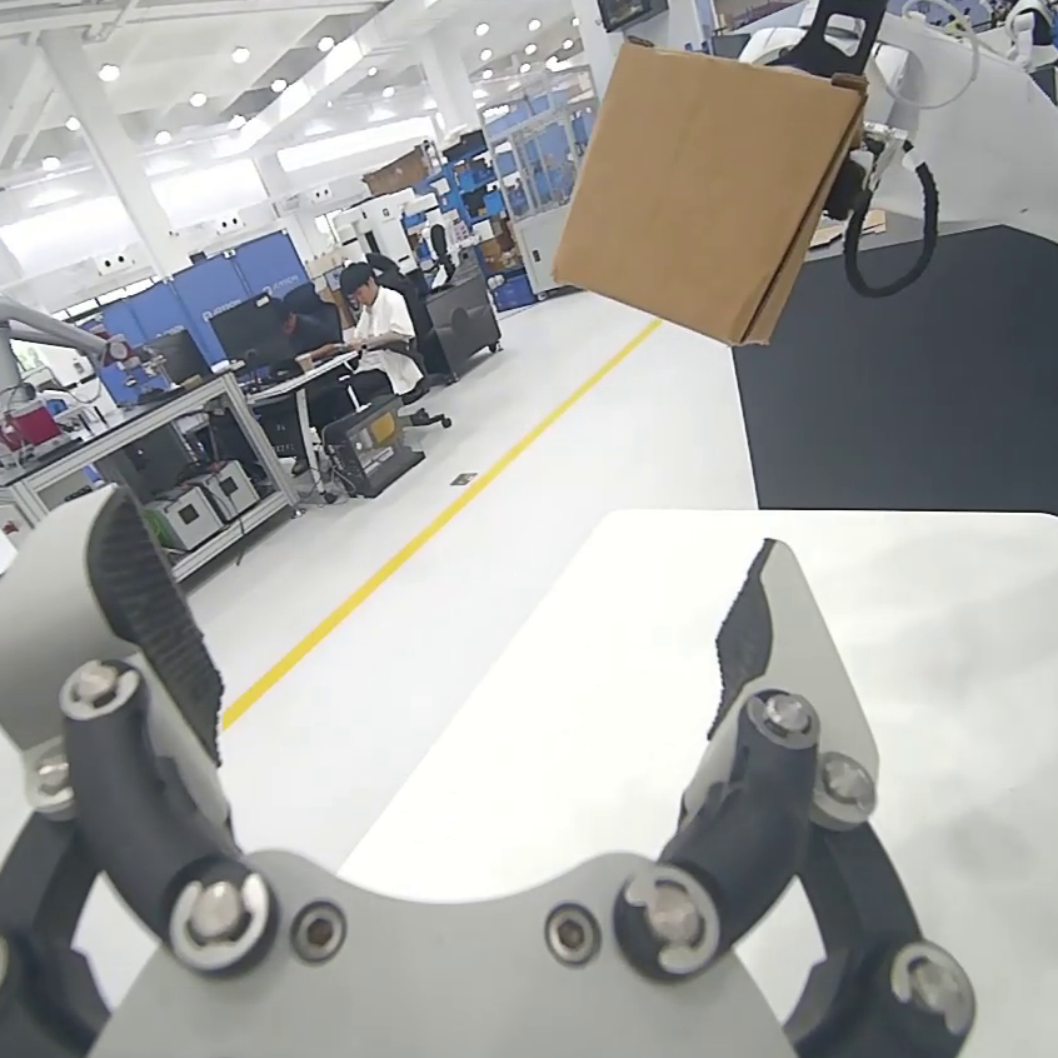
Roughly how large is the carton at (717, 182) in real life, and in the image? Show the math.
Physical size ≈ 7.9 cm
Opposite edges: (592, 136), (818, 220)
Size in the image = √((818 − 592)² + (220 − 136)²) = 241 px
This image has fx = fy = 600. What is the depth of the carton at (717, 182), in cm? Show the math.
Depth = focal length × physical size / size in the image = 600 × 7.9 / 241 = 19.7 cm
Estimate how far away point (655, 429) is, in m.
2.732
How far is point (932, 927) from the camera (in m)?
0.396
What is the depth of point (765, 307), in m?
0.197
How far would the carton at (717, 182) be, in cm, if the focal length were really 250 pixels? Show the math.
Depth = focal length × physical size / size in the image = 250 × 7.9 / 241 = 8.2 cm
